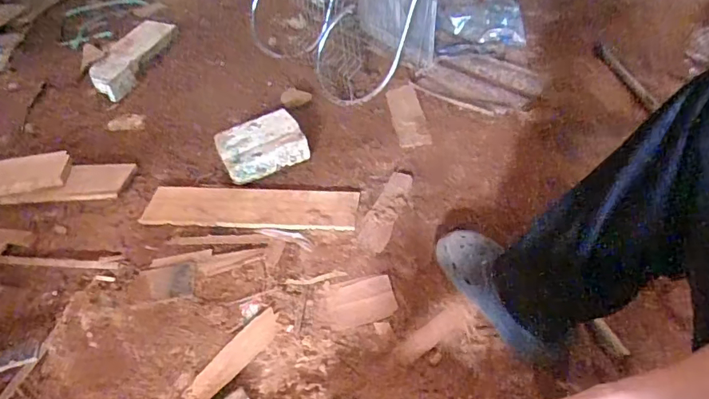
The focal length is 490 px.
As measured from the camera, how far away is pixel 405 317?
2.535 feet

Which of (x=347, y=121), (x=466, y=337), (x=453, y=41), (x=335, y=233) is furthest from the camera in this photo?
(x=453, y=41)

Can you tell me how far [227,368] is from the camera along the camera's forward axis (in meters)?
0.710

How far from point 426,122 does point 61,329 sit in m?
0.820

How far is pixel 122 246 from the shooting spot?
0.897 meters

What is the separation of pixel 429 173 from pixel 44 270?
0.744m

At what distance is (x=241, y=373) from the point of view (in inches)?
28.03

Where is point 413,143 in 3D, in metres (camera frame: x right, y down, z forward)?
(0.130, -0.124, 1.075)

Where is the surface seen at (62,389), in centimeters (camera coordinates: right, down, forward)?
(-42.0, 27.4, 70.0)

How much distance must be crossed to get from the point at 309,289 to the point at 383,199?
0.242 metres

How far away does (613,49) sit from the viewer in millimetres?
1491

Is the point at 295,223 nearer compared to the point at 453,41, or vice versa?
the point at 295,223

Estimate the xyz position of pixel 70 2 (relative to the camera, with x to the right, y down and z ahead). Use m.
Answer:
(-0.978, -0.678, 1.676)

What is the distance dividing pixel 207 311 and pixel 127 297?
147 mm

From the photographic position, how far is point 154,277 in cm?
84.4

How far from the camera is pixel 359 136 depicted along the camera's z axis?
3.628 ft

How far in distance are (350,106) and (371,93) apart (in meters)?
0.081

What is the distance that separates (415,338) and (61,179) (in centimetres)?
75.6

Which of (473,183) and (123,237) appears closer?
(123,237)

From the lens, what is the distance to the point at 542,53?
5.015 ft

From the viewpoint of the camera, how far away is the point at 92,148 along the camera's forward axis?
115.7 centimetres

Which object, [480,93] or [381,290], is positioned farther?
[480,93]

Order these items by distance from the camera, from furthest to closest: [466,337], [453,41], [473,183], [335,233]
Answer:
[453,41], [473,183], [335,233], [466,337]
